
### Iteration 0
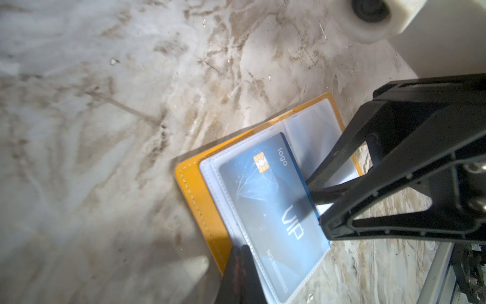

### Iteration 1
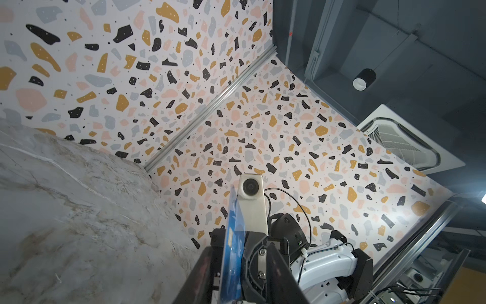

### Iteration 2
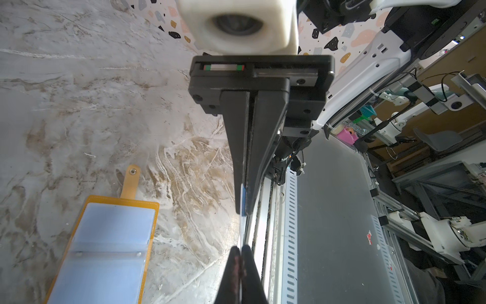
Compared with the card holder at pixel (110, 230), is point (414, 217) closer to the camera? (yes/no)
No.
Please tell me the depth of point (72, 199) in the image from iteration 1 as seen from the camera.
The camera's distance to point (72, 199) in the image from iteration 1 comes out to 40 cm.
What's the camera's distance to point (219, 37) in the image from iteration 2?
Point (219, 37) in the image from iteration 2 lies at roughly 6 cm from the camera.
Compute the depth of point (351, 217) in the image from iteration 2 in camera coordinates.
Relative to the camera, point (351, 217) in the image from iteration 2 sits at a depth of 56 cm.
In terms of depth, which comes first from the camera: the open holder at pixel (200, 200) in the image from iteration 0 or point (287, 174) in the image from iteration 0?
Looking at the open holder at pixel (200, 200) in the image from iteration 0 and point (287, 174) in the image from iteration 0, what sits nearer the lens is the open holder at pixel (200, 200) in the image from iteration 0.
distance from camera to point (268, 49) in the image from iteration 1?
Seen from the camera, point (268, 49) in the image from iteration 1 lies at a depth of 97 cm.
